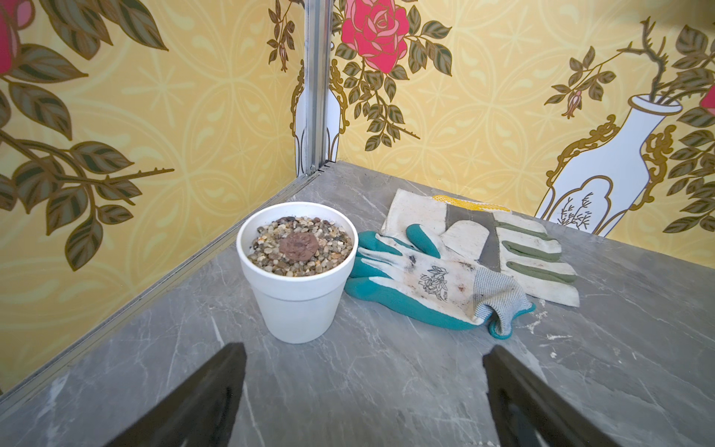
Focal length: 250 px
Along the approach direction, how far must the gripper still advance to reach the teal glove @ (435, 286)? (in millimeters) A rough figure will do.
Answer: 152 mm
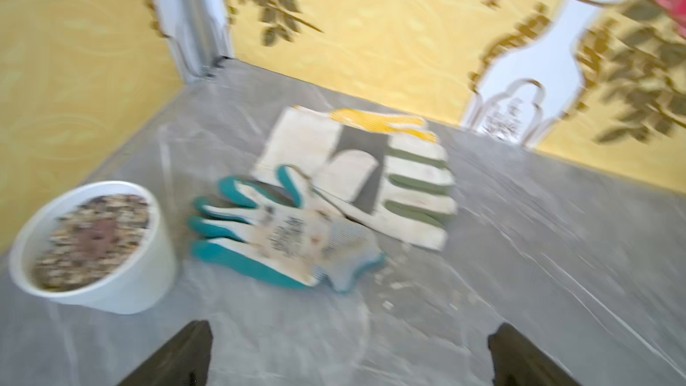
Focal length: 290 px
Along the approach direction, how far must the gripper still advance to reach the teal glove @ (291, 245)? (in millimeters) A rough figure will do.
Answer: 184 mm
